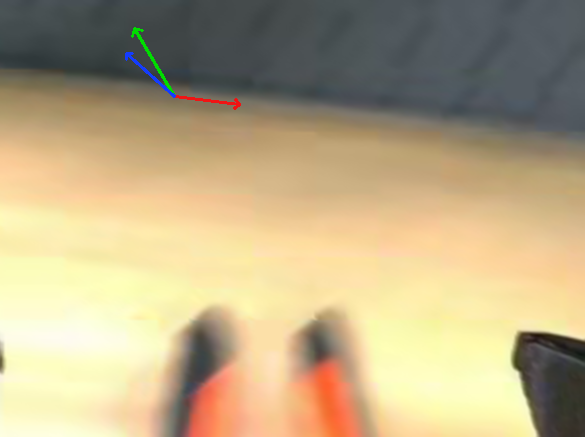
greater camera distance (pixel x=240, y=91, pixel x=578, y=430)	pixel x=240, y=91
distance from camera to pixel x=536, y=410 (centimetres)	10.6
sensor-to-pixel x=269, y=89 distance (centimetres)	31.5
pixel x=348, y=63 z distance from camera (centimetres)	30.5
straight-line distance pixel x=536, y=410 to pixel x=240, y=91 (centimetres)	22.9
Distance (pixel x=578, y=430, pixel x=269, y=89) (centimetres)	23.8
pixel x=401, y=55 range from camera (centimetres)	30.2
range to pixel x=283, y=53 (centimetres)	30.0
